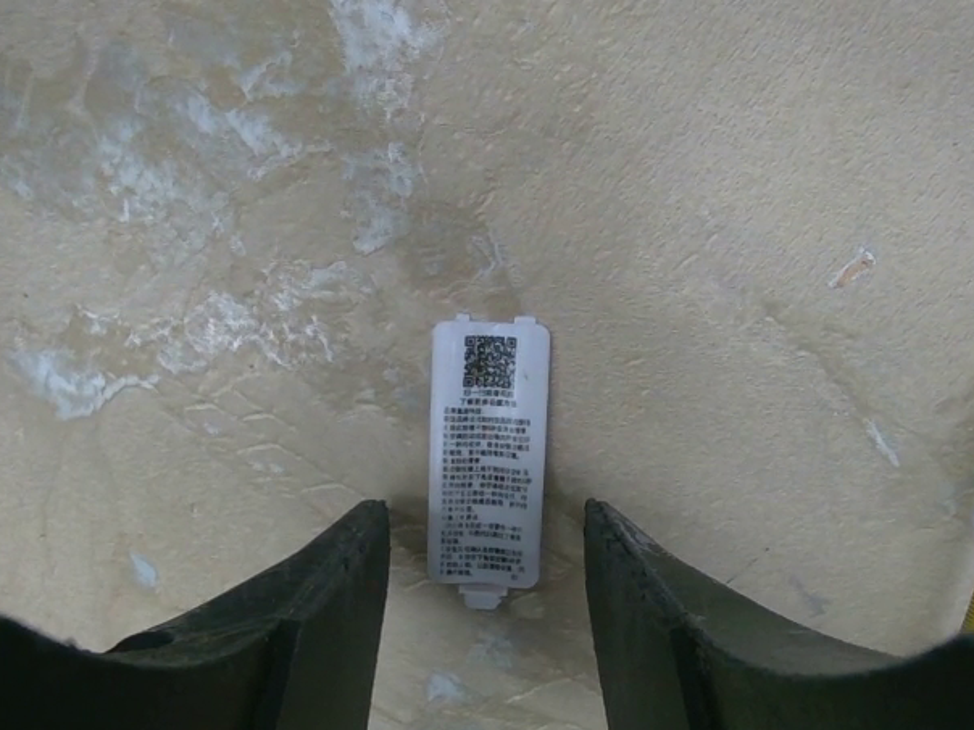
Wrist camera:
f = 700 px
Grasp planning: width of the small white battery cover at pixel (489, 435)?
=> 2.5 cm
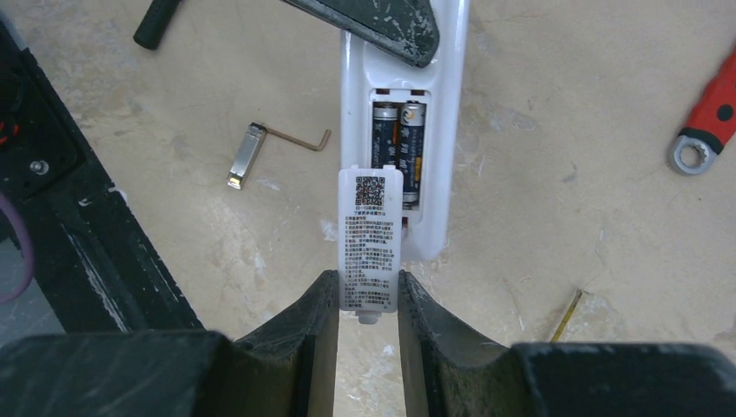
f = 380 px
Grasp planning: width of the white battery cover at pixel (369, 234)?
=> 2.3 cm
